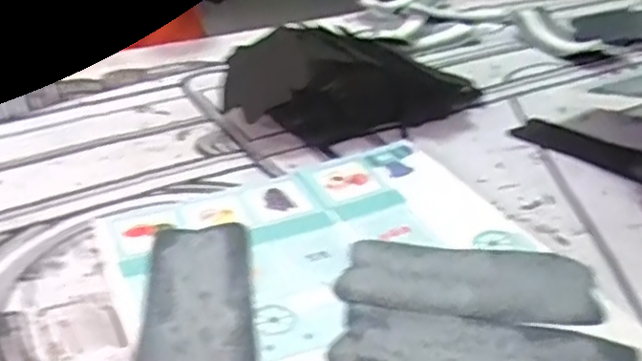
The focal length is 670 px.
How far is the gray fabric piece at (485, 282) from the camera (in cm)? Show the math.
Edge pixels: (334, 287), (600, 306)
Physical span ≈ 25.2 cm
Span in pixels = √((600 − 334)² + (306 − 287)²) = 267 px
Distance from the camera = focal length × physical span / span in pixels = 670 × 25.2 / 267 = 63.2 cm
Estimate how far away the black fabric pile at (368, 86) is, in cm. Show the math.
Edge pixels: (229, 58), (480, 96)
Physical span ≈ 36.6 cm
Span in pixels = √((480 − 229)² + (96 − 58)²) = 254 px
Distance from the camera = focal length × physical span / span in pixels = 670 × 36.6 / 254 = 96.5 cm
